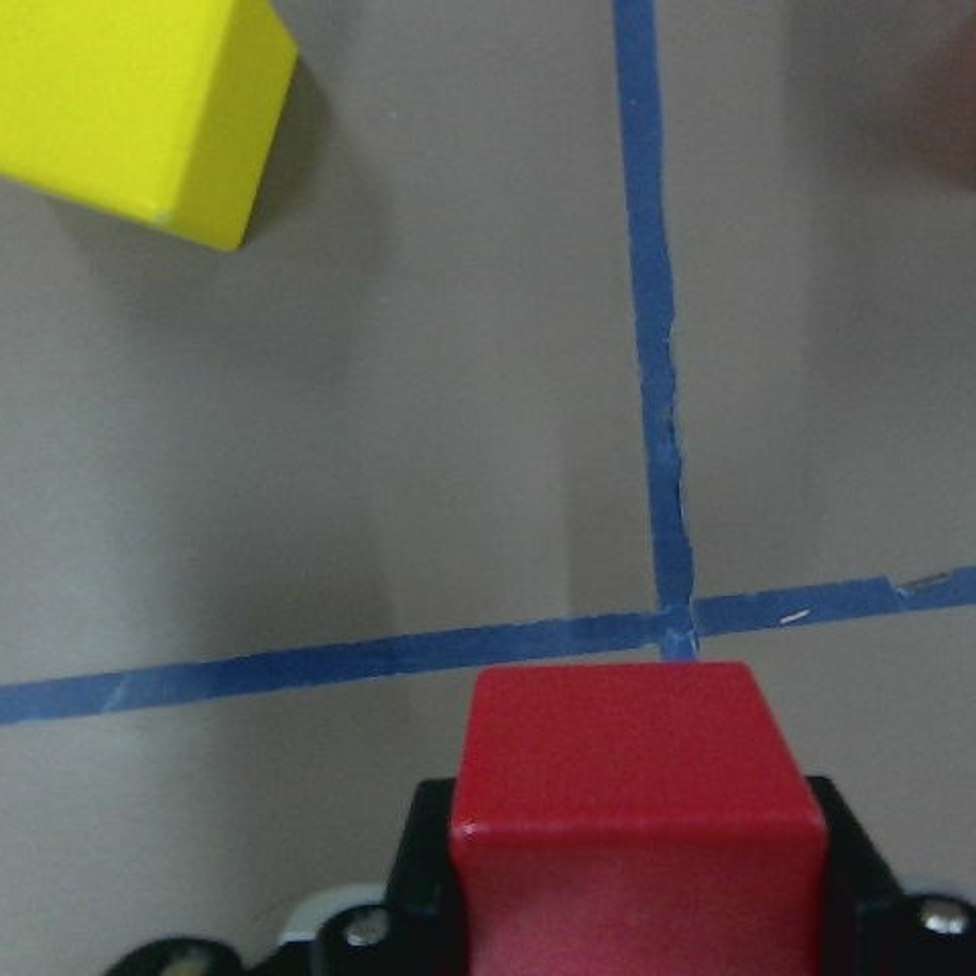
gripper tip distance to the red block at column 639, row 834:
0.04 meters.
